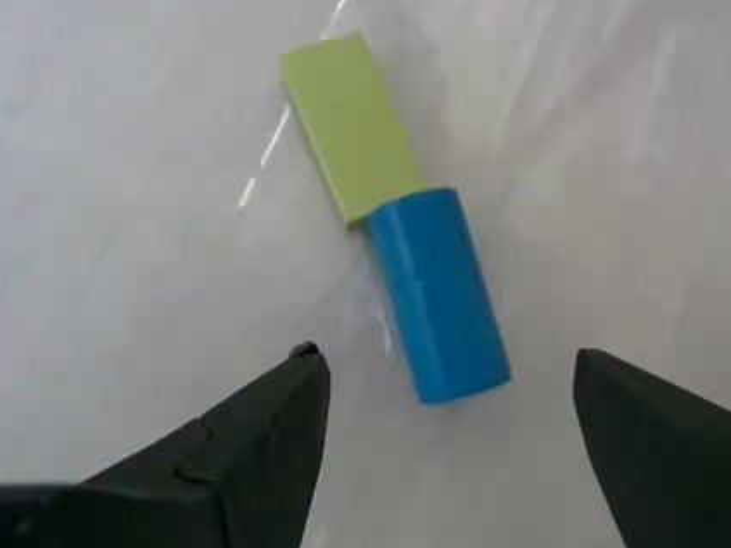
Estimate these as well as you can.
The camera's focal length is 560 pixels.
| 3D distance between the yellow-green oblong block seen at (348, 127) and the point at (75, 400) | 124 mm |
| the blue cylinder block seen at (438, 294) distance from lens | 169 mm |
| distance camera to the yellow-green oblong block seen at (348, 127) | 186 mm |
| distance from camera to the point at (534, 490) | 189 mm |
| dist the point at (711, 175) to the blue cylinder block seen at (438, 294) | 129 mm |
| measured depth of the point at (4, 465) | 180 mm |
